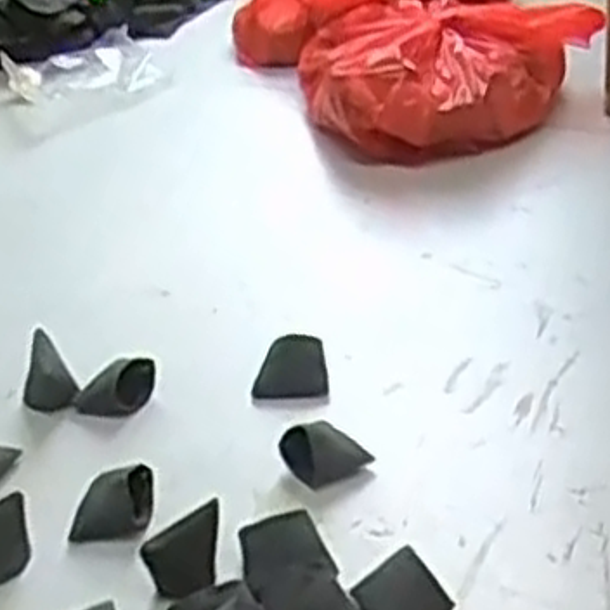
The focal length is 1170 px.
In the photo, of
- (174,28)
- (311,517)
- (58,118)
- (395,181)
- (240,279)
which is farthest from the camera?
(174,28)

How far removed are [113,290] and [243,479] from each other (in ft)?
0.674

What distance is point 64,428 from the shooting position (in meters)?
0.690

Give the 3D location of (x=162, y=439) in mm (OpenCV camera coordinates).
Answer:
(-79, 74, 674)

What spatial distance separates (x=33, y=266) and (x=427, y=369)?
29.7 cm

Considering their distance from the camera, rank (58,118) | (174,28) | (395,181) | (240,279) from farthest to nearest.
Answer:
(174,28) → (58,118) → (395,181) → (240,279)

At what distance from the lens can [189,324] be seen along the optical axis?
2.492 feet

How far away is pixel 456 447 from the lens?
0.640 meters

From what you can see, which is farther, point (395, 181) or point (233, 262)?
point (395, 181)

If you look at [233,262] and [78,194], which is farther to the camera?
[78,194]

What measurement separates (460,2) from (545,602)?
1.863 feet

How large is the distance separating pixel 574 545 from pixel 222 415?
0.218m

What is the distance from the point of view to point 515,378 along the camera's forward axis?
0.681 metres

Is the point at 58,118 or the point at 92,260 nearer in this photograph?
the point at 92,260

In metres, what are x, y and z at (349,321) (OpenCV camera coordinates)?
(0.028, 0.010, 0.747)

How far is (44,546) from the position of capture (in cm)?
62.2

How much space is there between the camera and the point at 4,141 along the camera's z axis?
994mm

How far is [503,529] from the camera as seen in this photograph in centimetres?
58.5

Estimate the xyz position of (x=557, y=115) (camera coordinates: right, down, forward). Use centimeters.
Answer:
(20.0, -15.1, 91.3)

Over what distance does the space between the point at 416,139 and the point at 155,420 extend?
313 mm

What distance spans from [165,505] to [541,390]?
218mm

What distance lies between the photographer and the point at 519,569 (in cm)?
56.8

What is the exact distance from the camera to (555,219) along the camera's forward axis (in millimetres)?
793
